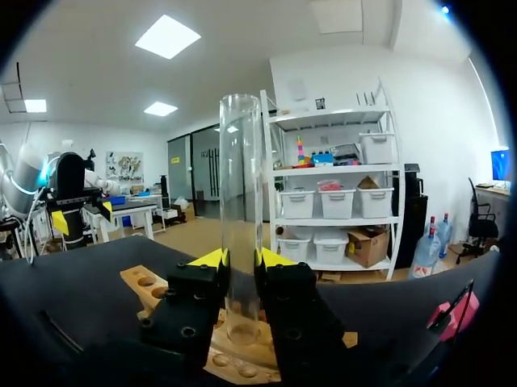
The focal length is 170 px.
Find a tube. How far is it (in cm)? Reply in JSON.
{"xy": [239, 110], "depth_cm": 9.8}
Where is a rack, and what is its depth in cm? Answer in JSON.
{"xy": [349, 121], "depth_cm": 138.4}
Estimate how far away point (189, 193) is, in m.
4.397
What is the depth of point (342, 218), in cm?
118.1
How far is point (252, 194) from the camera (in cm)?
9.9
